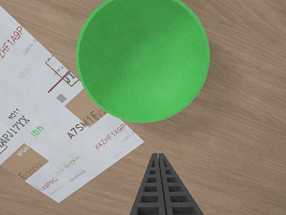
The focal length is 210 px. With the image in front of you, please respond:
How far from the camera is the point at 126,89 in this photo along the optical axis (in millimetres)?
272

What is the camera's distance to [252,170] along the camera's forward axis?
0.351 metres

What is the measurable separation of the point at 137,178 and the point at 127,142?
0.080 m

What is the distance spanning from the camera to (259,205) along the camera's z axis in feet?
1.285

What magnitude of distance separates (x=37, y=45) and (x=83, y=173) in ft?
0.704

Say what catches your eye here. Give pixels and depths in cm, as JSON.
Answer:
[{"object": "bowl", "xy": [142, 58], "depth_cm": 25.9}]

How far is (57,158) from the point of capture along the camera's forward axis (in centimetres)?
33.5

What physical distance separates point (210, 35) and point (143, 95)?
11.0 cm

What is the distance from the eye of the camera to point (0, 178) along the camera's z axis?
1.159 ft

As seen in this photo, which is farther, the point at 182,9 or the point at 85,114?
the point at 85,114

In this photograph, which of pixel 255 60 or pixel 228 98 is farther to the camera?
pixel 228 98

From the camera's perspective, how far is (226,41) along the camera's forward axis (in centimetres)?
25.5

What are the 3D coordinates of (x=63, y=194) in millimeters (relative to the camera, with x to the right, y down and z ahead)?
(-143, 156, 372)

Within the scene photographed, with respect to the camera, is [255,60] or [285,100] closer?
[255,60]

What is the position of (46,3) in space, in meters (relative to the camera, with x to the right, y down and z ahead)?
(-0.110, -0.118, 0.234)

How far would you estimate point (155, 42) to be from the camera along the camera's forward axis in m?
0.251

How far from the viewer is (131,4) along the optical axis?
0.215 metres

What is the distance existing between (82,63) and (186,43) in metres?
0.121
